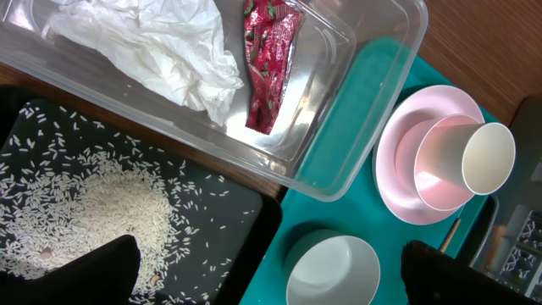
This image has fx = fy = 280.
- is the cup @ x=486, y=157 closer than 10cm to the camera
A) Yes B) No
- B
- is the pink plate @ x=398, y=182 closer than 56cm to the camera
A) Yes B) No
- A
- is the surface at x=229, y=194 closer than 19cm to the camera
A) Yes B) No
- B
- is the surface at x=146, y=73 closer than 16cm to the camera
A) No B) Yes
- A
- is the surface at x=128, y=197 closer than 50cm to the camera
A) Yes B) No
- A
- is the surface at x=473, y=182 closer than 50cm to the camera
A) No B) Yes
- B
